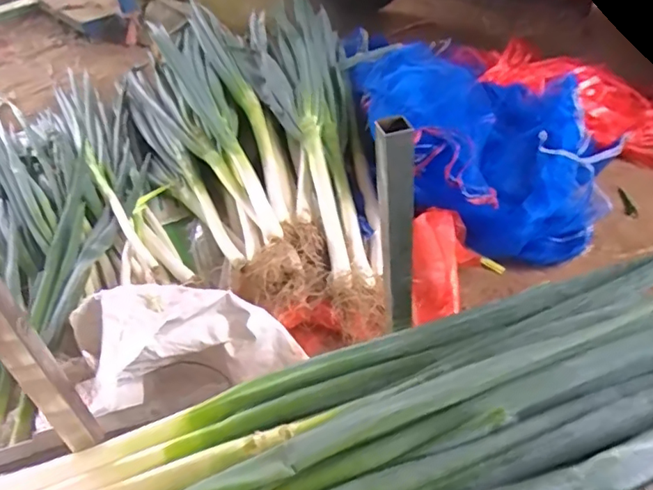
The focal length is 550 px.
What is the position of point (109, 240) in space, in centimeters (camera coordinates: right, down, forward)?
(-39.3, -0.8, 99.7)

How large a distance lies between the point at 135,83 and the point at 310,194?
656mm

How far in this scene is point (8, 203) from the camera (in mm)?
1130

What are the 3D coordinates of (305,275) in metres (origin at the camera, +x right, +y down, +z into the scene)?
(-0.033, 0.049, 0.887)

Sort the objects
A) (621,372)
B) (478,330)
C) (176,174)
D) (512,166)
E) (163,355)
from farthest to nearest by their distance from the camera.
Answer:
(176,174) → (512,166) → (163,355) → (478,330) → (621,372)

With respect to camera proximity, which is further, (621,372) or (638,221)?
(638,221)

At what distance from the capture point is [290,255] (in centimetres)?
91.5

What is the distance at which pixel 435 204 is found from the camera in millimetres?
977

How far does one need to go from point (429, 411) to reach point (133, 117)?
116.8cm

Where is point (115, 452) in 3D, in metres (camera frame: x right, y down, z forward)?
(-0.207, 0.204, 0.541)

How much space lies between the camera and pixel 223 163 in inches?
42.61

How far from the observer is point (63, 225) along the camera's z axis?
1.018 meters

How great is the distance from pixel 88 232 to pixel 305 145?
0.439m

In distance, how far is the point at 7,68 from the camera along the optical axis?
183.6 cm

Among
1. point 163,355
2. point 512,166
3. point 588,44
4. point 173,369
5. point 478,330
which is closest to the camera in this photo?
point 478,330

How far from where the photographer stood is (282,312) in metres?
0.867

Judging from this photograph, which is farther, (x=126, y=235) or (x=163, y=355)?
(x=126, y=235)

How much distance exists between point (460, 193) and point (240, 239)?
411mm

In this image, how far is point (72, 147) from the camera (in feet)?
3.751

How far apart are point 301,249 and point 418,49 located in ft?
2.147

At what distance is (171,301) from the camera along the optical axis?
2.246 feet

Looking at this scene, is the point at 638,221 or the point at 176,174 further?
the point at 176,174

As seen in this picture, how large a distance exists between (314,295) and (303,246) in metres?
0.105
